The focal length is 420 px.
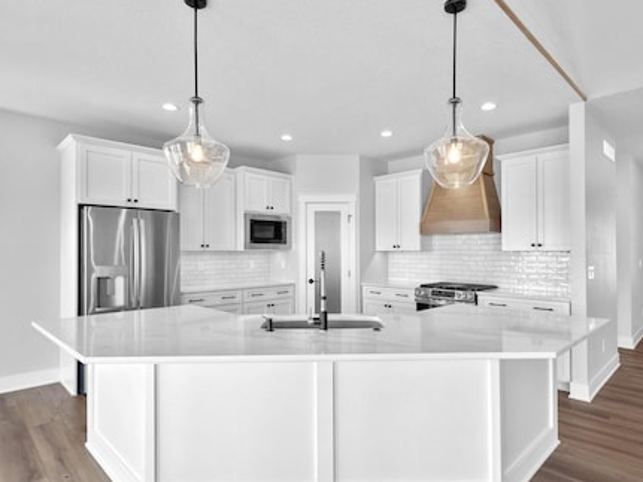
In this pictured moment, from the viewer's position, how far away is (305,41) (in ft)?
8.77

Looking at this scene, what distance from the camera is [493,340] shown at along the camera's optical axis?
208 centimetres

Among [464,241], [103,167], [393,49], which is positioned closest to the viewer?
[393,49]

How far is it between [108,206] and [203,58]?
1.97 m

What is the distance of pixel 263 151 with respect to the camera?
563 cm

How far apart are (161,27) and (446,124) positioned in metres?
2.93

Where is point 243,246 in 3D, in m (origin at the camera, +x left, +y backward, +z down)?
(1.00, -5.41, 0.08)

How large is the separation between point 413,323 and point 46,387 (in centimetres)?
373

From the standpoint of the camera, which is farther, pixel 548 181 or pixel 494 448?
pixel 548 181

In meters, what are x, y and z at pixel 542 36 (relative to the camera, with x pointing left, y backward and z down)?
(-1.47, -2.72, -1.36)

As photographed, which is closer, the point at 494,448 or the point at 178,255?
the point at 494,448

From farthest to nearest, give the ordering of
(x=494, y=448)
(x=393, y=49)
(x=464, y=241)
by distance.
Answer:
(x=464, y=241) > (x=393, y=49) > (x=494, y=448)

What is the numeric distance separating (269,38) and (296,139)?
7.88ft

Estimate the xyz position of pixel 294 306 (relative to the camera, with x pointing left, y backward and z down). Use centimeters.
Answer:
(36, -578, 91)

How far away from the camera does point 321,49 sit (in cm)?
279

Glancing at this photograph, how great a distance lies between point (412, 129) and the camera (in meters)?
4.66

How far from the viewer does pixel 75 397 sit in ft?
12.6

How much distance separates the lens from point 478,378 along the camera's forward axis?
2.07 metres

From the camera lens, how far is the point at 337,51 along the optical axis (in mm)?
2810

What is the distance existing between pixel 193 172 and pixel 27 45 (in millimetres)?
1362

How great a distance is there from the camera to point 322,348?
6.66ft

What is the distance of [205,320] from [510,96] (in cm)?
313

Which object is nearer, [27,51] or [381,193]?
[27,51]
